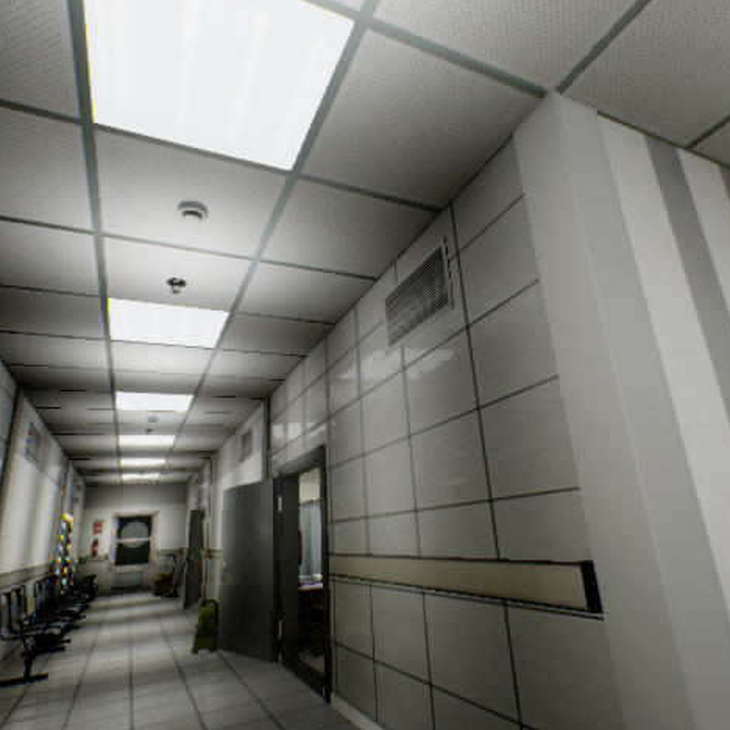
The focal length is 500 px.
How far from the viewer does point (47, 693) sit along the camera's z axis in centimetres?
559

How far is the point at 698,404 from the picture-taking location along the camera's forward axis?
2.07 meters

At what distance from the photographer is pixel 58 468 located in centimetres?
1025

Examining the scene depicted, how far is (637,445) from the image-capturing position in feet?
5.90

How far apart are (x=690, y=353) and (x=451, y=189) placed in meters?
1.62

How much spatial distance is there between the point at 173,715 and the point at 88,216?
4117 millimetres

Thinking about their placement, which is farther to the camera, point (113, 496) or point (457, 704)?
point (113, 496)

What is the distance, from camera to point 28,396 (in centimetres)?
678

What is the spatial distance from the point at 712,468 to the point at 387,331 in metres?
2.36

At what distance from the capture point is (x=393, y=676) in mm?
3409

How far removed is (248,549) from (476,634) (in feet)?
15.1

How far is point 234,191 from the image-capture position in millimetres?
2946

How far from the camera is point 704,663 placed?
1.61 m

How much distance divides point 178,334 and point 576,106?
13.2 ft

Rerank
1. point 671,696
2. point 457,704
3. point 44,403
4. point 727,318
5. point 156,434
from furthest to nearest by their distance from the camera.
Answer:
point 156,434, point 44,403, point 457,704, point 727,318, point 671,696

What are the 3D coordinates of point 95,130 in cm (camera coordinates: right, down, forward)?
(-129, -114, 248)

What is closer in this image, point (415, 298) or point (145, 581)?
point (415, 298)

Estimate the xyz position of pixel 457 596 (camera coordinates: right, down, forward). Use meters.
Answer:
(0.53, 1.28, 2.80)

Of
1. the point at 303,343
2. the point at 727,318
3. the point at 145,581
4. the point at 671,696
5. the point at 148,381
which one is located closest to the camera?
the point at 671,696

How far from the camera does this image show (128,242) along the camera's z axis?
3.42 metres

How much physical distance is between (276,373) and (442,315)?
3.65 meters

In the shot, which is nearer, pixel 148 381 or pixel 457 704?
pixel 457 704

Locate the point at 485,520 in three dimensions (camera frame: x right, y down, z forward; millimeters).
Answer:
(642, 809, 2608)
